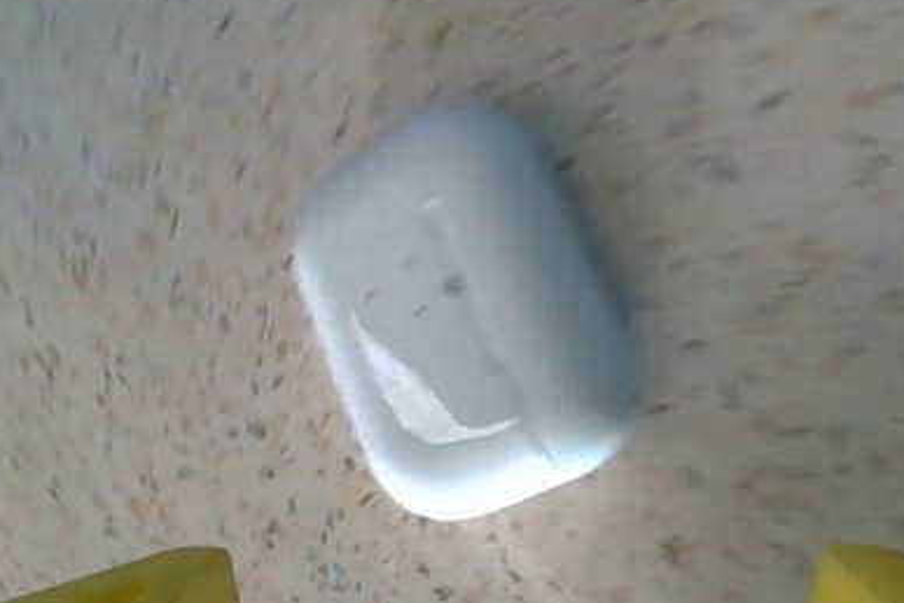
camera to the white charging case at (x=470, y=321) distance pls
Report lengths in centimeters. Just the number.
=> 12.8
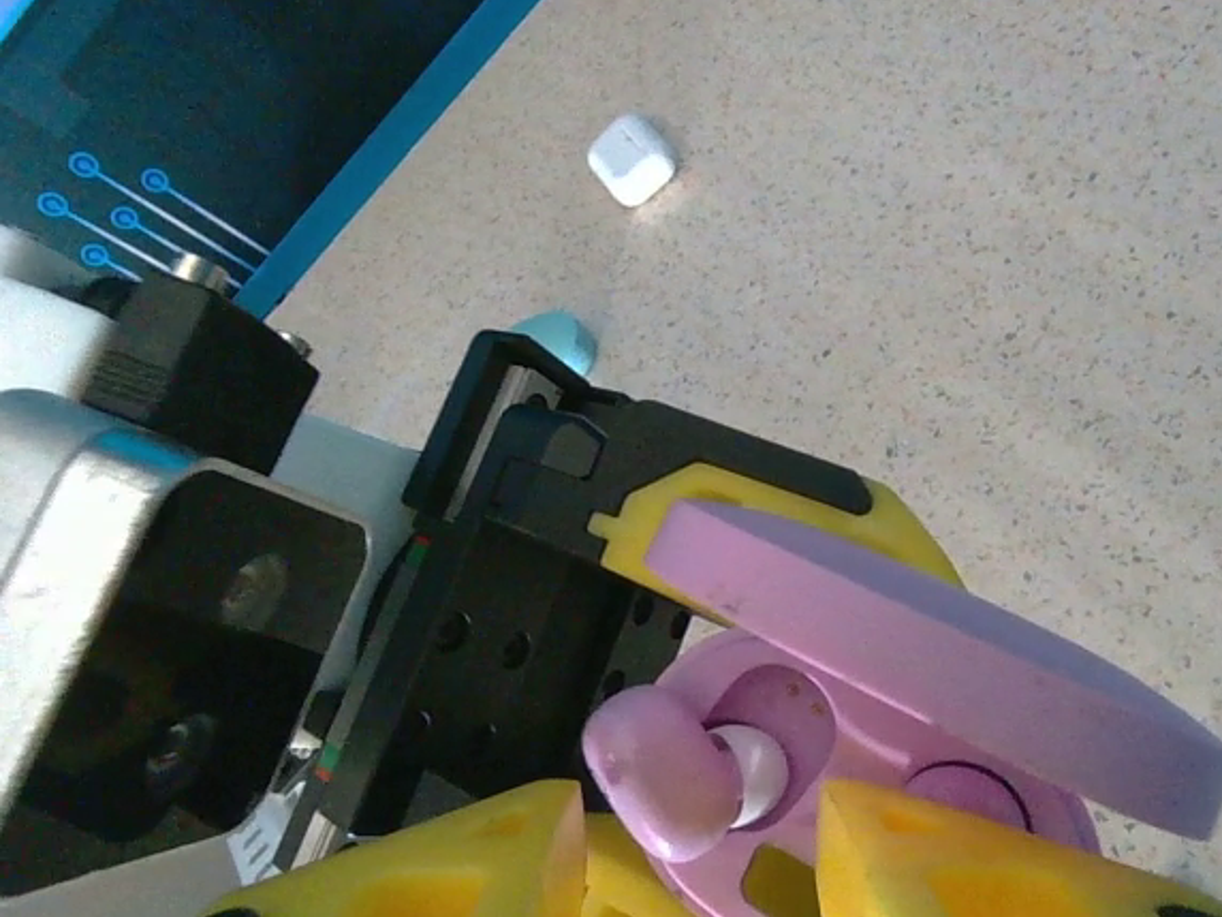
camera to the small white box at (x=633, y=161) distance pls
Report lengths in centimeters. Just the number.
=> 48.4
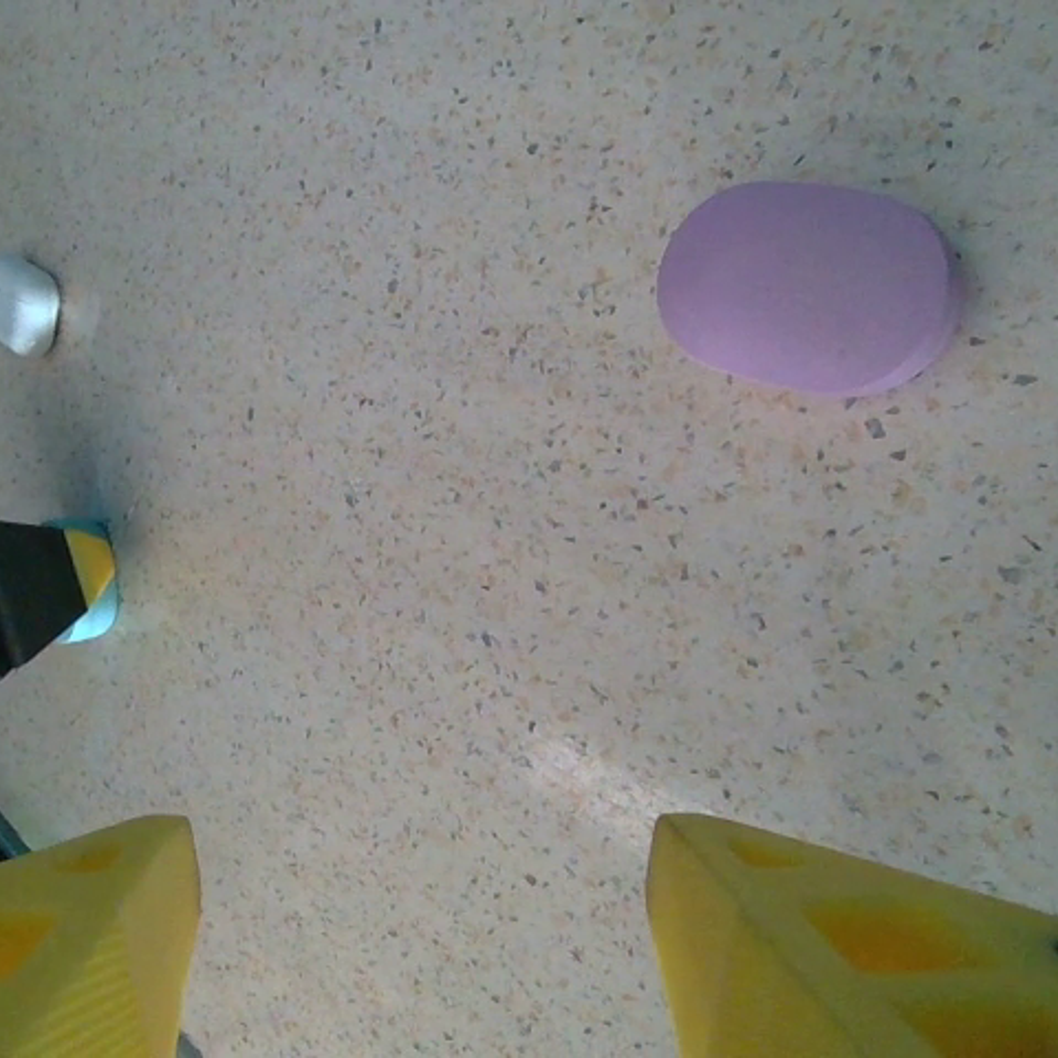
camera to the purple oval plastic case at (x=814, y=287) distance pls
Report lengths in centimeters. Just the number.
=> 17.2
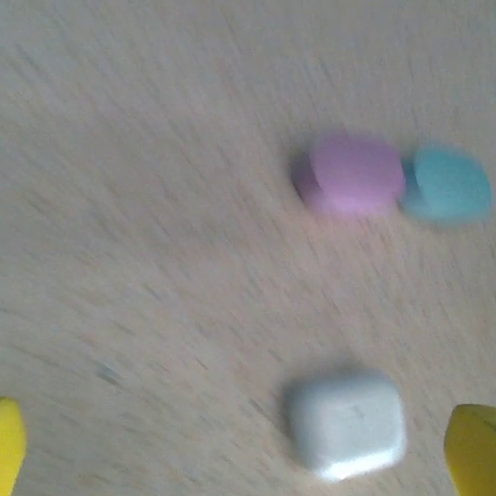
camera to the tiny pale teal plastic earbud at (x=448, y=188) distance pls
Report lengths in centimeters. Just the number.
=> 26.1
